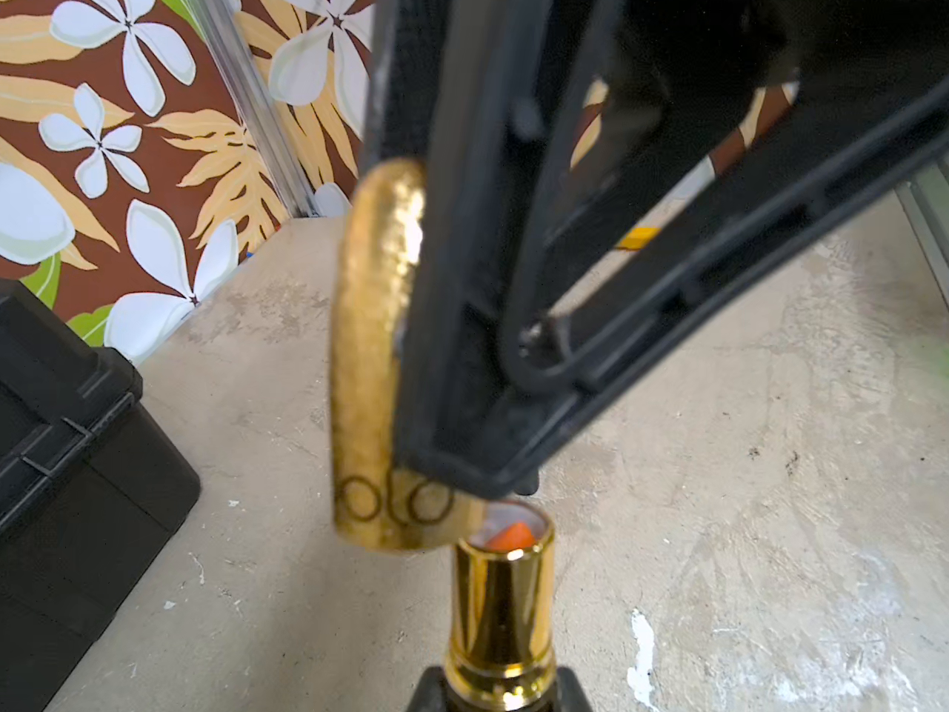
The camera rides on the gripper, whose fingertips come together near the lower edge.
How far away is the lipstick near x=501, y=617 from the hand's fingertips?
roughly 0.030 meters

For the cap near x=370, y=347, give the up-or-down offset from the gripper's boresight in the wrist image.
Estimate: 0.070 meters up.

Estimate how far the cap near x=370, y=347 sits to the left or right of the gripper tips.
Something like 0.014 meters left.

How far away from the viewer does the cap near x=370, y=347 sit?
About 0.052 meters.

